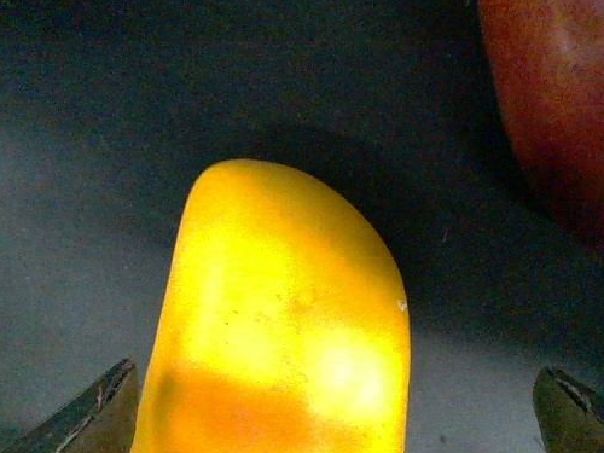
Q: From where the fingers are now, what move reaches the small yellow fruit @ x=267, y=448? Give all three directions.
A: left by 0.5 in, down by 0.3 in, back by 0.4 in
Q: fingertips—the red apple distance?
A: 3.4 in
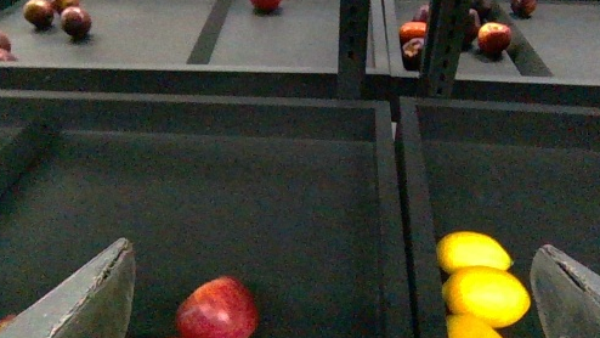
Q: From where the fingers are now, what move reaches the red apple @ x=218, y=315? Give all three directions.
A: left by 3.4 in, down by 12.6 in, forward by 10.4 in
